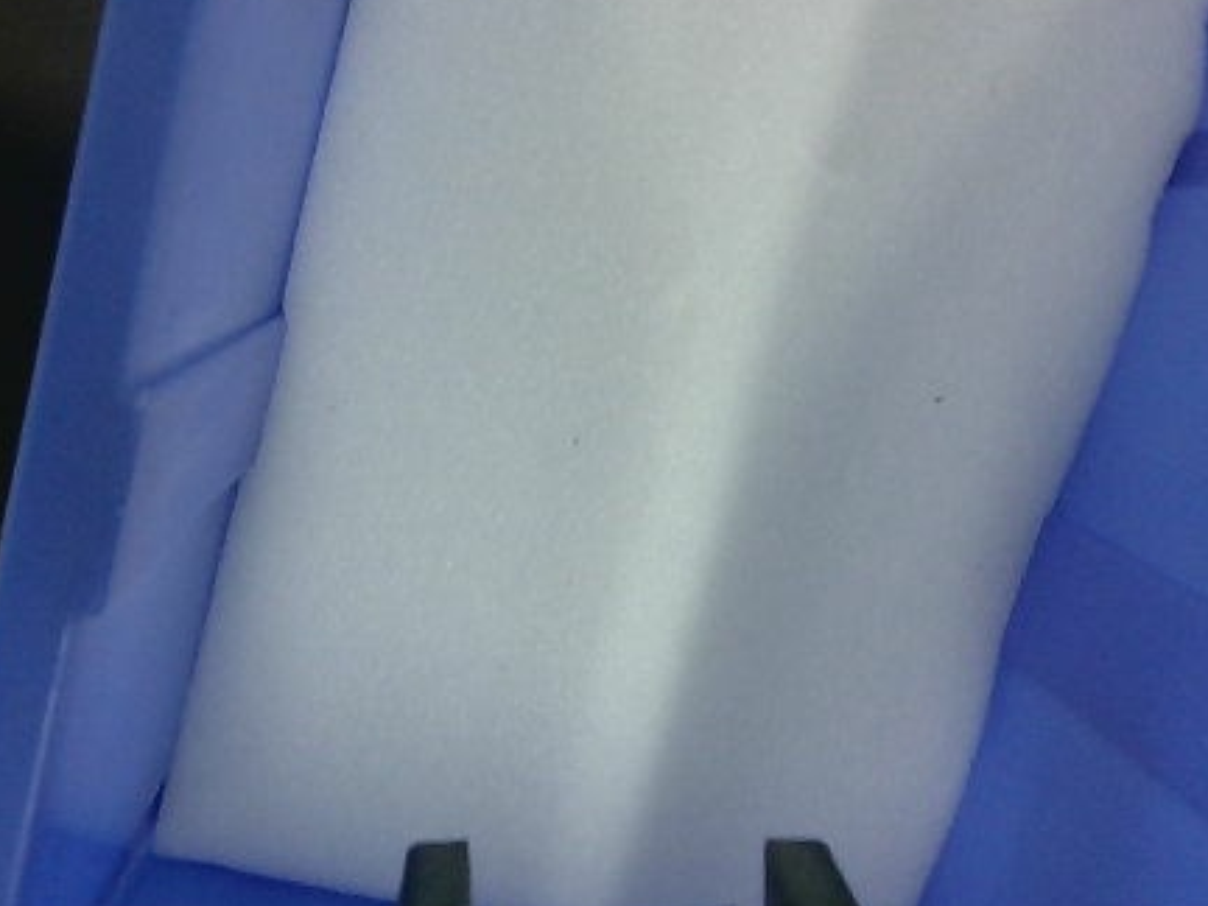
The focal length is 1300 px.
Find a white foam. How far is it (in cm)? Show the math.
Location: (759, 107)
Opposite edges: (298, 257), (1072, 444)
Size in pixels = sqrt((1072 - 298)^2 + (444 - 257)^2) = 796 px
Actual size: about 17.0 cm
Depth = focal length * actual size / size in pixels = 1300 * 17.0 / 796 = 27.8 cm
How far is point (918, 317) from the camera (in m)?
0.275
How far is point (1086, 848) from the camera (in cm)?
24.9
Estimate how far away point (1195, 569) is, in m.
0.235
